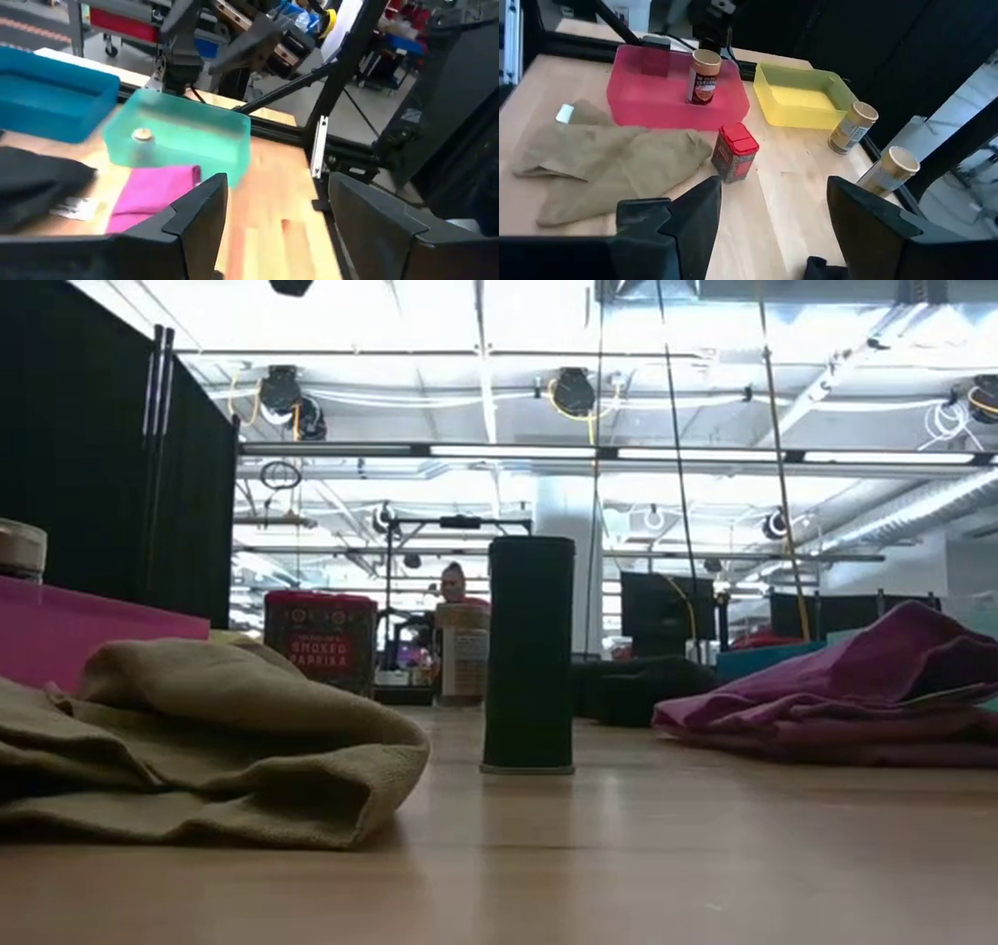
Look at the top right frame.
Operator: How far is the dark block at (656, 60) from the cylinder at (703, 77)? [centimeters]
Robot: 14.6 cm or so.
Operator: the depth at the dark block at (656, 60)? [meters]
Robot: It's about 0.560 m away.
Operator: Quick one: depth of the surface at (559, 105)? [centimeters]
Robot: Somewhere near 44.8 cm.
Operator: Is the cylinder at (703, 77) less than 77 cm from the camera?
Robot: yes
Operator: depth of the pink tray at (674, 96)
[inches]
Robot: I'd say 21.8 in.
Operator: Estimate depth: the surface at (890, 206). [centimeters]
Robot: About 7.5 cm.
